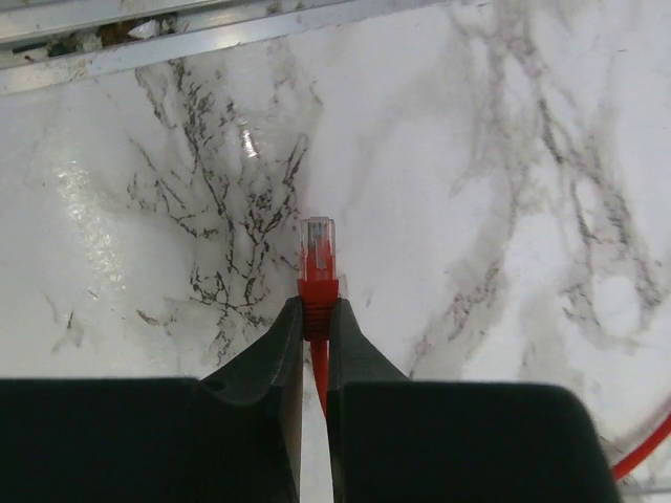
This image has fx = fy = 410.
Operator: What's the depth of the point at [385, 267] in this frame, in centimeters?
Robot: 17.8 cm
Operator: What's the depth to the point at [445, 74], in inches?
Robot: 6.7 in
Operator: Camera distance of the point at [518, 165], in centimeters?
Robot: 18.4 cm
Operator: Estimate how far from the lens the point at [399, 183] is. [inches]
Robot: 6.8 in
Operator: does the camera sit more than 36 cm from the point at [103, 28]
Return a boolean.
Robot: false
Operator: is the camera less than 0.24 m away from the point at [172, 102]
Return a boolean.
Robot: true
